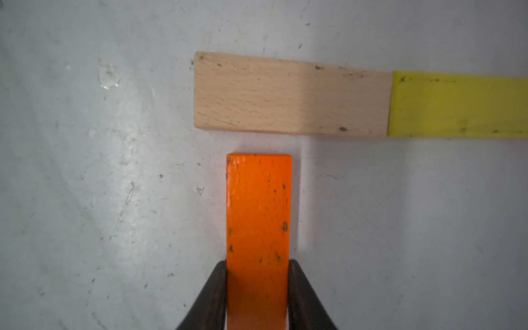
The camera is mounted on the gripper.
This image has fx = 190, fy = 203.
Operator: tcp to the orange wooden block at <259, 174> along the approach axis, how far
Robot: Looks like 0.005 m.
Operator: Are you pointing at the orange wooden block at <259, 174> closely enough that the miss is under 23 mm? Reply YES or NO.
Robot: NO
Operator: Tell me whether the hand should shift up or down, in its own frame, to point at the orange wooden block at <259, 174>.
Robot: The gripper should go up.
